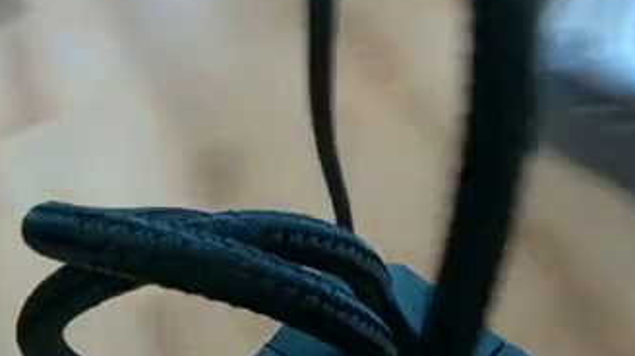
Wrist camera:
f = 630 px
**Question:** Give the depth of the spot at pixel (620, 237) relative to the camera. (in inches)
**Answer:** 10.6 inches

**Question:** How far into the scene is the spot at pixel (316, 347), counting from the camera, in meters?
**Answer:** 0.074 meters

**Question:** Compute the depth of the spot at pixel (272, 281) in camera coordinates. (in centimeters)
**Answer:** 7.4 centimeters

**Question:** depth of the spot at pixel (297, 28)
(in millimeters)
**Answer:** 355 millimeters

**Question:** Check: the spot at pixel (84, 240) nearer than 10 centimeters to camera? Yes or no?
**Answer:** Yes

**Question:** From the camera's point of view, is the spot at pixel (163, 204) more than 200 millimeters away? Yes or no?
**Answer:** Yes

